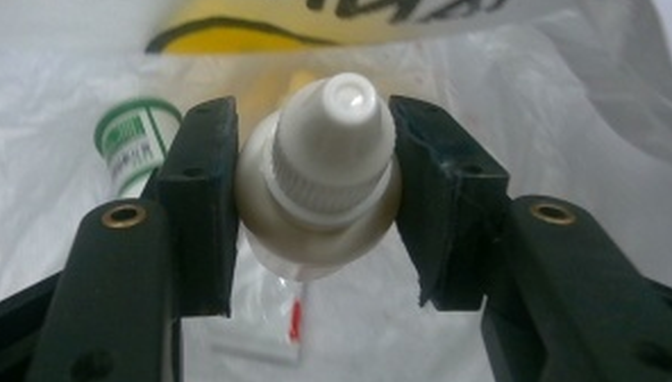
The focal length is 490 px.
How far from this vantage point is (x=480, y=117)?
255 mm

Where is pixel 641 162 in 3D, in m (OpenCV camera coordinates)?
(0.143, -0.014, 0.247)

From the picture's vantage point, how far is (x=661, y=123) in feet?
0.85

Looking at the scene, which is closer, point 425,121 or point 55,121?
point 425,121

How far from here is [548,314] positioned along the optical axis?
6.5cm

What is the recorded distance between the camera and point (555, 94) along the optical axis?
0.855 feet

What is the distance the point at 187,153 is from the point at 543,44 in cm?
24.7

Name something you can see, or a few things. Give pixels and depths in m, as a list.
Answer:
- small white bottle [321, 176]: 0.085 m
- green-labelled bottle [135, 137]: 0.187 m

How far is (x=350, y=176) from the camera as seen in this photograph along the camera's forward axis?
85mm

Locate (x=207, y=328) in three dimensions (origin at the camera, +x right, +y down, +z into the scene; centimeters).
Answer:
(-4.9, 5.2, 18.4)

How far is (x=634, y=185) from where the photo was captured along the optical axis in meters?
0.24

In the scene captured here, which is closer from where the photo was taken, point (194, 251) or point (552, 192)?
point (194, 251)

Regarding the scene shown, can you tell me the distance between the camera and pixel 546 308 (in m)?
0.07

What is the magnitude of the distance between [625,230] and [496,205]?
174 mm

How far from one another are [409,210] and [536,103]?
187 millimetres

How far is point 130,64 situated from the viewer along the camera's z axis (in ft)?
0.83

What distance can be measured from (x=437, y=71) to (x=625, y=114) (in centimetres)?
9.4

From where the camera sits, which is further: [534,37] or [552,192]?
[534,37]
